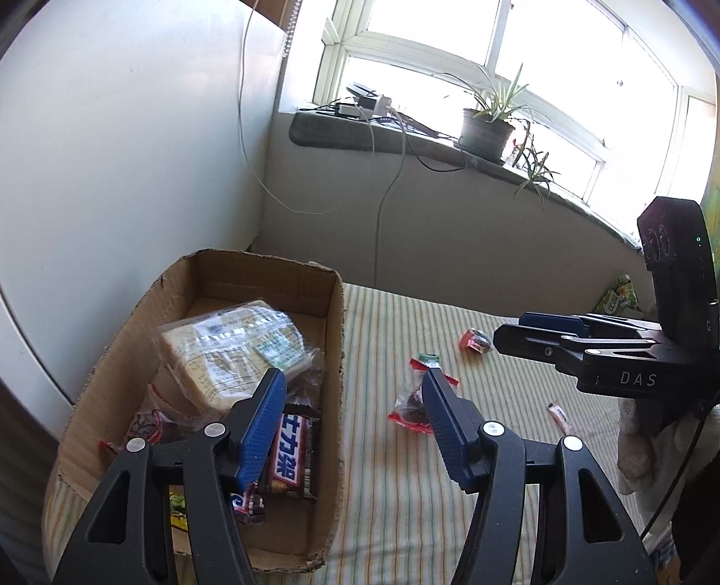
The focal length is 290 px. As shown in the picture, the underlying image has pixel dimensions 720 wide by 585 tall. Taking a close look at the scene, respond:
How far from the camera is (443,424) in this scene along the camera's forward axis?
8.5 cm

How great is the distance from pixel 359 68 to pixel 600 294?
1.412m

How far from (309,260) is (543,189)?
2.172ft

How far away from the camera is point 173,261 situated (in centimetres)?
33.0

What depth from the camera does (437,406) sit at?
0.094 meters

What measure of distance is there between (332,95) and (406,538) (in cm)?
142.3

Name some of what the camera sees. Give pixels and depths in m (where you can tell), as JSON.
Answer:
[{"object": "red-ended candy packet", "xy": [413, 402], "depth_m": 0.227}, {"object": "small red snack", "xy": [475, 340], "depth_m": 0.322}, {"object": "cardboard box", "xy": [332, 316]}, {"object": "bagged sandwich", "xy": [230, 354], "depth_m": 0.189}, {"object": "striped cloth", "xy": [406, 502], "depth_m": 0.170}, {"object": "thin pink sachet", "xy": [562, 416], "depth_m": 0.259}]

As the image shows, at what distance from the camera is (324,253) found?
0.733 meters

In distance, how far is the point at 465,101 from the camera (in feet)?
3.643

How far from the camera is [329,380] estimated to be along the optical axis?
0.710 ft

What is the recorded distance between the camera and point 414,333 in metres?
0.331

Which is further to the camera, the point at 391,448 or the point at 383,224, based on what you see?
the point at 383,224

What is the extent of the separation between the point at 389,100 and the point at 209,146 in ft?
1.435

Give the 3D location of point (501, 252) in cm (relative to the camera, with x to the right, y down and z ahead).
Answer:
(38.6, -11.0, 70.7)

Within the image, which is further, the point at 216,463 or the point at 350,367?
the point at 350,367

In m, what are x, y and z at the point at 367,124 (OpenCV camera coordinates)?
(0.019, -0.371, 0.554)

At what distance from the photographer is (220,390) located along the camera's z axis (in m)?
0.165

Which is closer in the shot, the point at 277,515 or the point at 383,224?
the point at 277,515
